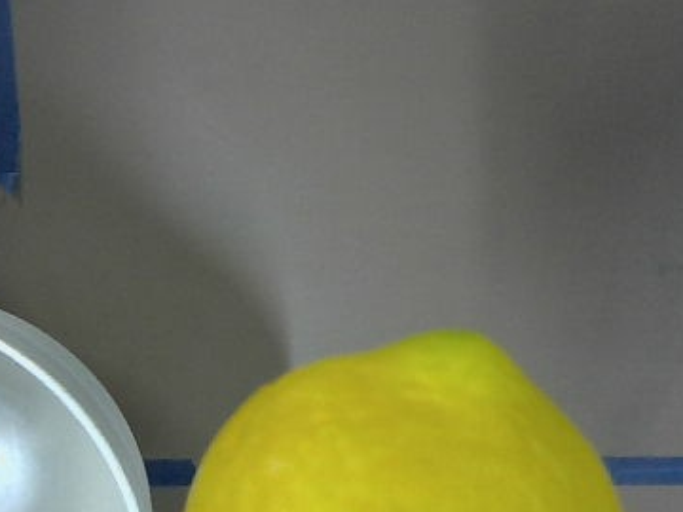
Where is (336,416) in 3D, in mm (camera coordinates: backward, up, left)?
(-123, -22, 1)

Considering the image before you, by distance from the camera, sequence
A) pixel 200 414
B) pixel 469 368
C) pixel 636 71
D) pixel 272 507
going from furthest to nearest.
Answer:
1. pixel 200 414
2. pixel 636 71
3. pixel 469 368
4. pixel 272 507

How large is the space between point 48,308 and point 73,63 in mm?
80

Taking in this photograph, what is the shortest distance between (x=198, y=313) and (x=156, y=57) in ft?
0.270

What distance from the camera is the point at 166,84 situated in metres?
0.275

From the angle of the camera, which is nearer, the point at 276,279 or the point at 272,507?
the point at 272,507

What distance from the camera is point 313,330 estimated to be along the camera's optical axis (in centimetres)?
28.8

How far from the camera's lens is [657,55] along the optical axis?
0.890 feet

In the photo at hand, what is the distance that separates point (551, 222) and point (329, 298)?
74 mm

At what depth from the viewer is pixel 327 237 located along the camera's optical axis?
28.3 centimetres

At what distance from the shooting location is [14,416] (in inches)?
11.40

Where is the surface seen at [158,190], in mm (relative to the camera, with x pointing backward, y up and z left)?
(-281, 21, 58)

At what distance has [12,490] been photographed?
29.4 cm

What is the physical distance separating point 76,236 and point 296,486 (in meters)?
0.190

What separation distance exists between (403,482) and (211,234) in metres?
0.179

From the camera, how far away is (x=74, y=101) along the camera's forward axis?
10.87 inches

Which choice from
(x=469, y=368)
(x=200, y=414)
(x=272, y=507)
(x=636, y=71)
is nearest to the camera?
(x=272, y=507)

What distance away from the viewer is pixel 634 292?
284 millimetres

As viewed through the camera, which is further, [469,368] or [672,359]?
[672,359]

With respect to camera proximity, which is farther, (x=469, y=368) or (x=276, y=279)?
(x=276, y=279)

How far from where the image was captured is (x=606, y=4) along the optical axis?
269 mm

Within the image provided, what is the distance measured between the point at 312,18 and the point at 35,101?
9.1 cm

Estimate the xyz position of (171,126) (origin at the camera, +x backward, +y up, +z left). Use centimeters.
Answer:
(-27.7, 4.1, 5.3)
